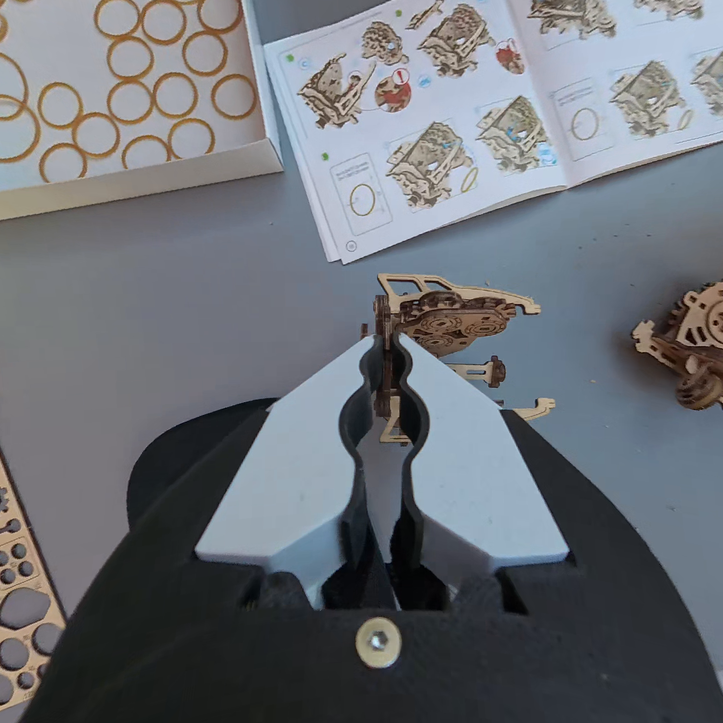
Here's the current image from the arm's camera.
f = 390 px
Tell me how far into the scene point (709, 107) sits, measured from the camera. Roughly is fine.
About 23 cm from the camera.

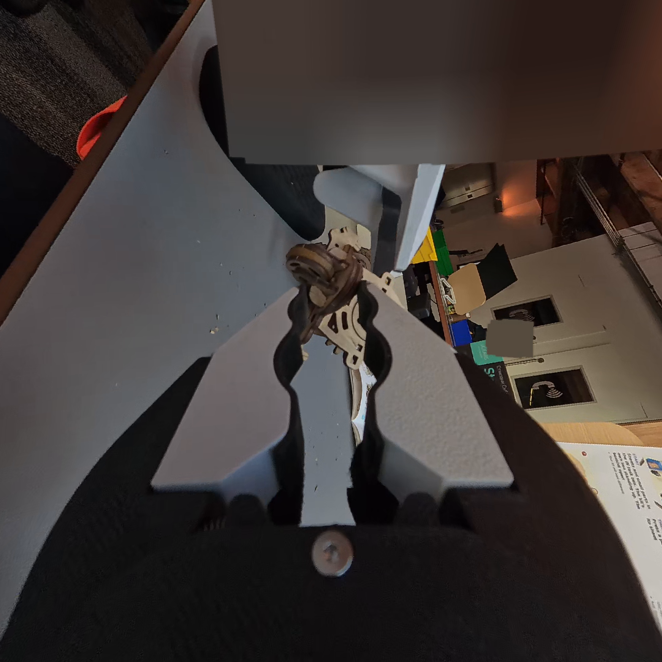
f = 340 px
Tell me how far into the scene point (96, 529) sits, measured from the camera. Roughly is fine.
About 6 cm from the camera.

